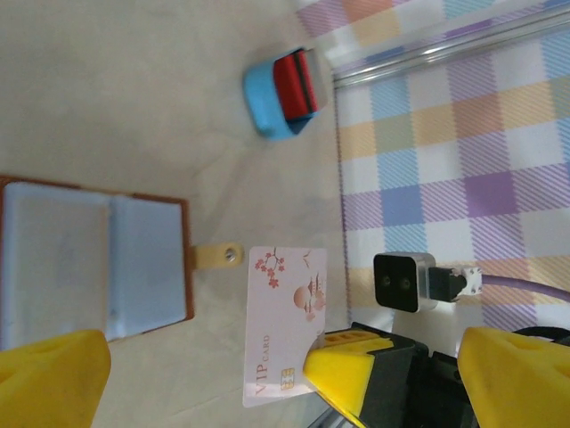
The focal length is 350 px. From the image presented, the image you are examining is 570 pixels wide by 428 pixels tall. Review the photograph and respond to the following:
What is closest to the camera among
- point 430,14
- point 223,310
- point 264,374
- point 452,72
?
point 264,374

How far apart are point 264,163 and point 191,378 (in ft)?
0.900

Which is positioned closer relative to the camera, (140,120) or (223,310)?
(140,120)

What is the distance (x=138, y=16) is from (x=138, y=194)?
0.507 feet

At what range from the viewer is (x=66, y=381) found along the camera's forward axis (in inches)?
2.99

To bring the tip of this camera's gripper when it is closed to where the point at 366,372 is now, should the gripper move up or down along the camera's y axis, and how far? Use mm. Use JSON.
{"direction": "down", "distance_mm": 55}

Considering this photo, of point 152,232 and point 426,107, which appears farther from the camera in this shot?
point 426,107

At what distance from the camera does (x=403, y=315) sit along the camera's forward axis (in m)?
0.265

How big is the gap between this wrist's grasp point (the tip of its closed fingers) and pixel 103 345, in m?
0.048

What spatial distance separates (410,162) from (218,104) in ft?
1.816

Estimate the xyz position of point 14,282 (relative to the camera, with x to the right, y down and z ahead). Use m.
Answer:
(-0.137, 0.035, 0.179)

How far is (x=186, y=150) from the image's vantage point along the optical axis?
0.329 metres

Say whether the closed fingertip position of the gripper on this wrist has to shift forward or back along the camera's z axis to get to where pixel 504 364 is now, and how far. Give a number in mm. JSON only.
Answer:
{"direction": "back", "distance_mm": 17}

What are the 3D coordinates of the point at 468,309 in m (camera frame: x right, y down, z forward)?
(0.380, 0.190, 0.698)

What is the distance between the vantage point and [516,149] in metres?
0.709

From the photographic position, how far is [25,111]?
0.203 m

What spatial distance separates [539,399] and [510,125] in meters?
0.816

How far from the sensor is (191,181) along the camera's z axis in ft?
1.084

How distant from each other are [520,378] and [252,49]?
1.613 feet

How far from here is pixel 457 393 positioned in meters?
0.215

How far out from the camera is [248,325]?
0.615 ft

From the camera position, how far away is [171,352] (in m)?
0.282

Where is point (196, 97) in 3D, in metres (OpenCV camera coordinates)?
(-0.084, -0.119, 0.353)

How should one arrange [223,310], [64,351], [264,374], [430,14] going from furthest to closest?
1. [430,14]
2. [223,310]
3. [264,374]
4. [64,351]

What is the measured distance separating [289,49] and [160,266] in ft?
1.592

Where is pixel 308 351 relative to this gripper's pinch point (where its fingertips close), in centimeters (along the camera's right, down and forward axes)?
(1.6, 4.6, 11.5)

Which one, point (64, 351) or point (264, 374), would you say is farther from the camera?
point (264, 374)
